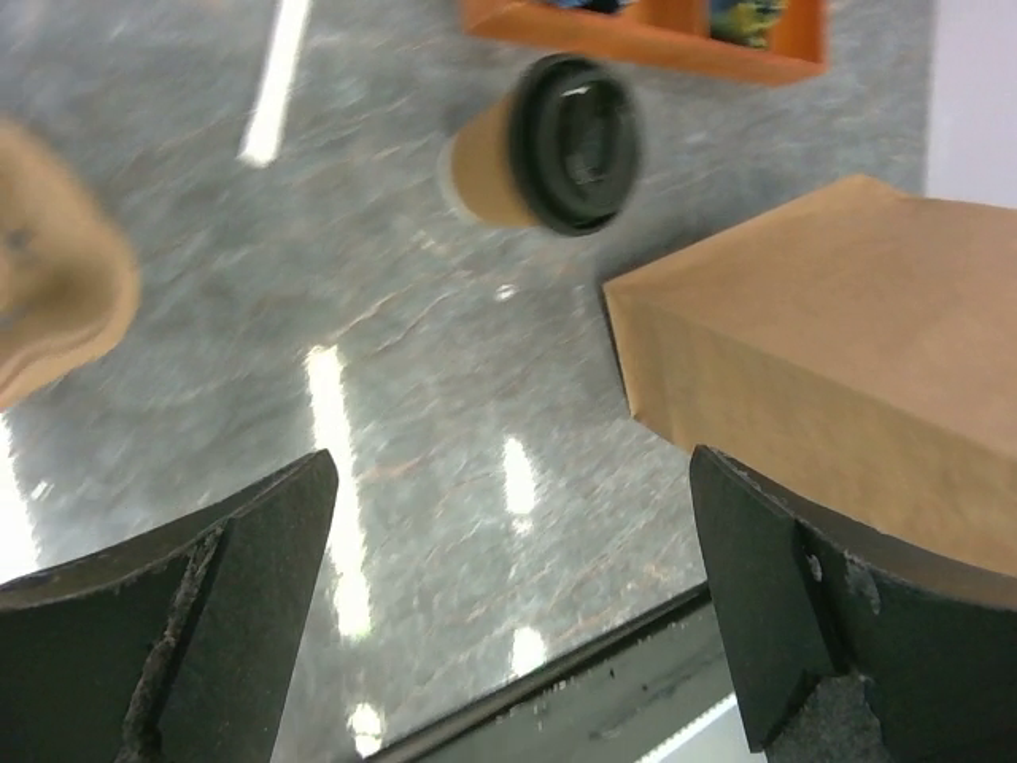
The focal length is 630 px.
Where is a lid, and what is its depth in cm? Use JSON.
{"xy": [574, 126], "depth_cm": 30.4}
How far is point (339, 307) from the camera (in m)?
0.351
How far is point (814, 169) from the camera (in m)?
0.632
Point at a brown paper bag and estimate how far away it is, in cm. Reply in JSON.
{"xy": [828, 342], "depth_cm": 32.8}
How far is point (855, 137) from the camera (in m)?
0.674
